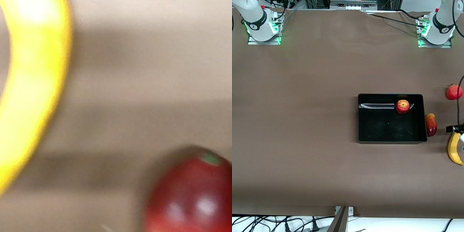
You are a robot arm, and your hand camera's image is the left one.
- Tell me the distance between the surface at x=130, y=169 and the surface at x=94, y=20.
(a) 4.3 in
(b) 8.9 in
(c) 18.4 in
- a
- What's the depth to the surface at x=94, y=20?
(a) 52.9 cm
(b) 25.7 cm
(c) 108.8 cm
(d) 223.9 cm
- b
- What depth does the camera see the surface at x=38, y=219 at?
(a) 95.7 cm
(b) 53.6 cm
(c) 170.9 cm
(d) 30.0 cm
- d
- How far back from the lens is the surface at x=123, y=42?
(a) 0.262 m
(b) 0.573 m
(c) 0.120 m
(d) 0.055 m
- a
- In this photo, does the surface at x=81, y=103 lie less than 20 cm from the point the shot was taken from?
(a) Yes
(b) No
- b
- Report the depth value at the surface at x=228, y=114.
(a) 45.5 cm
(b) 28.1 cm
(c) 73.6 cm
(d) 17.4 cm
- b
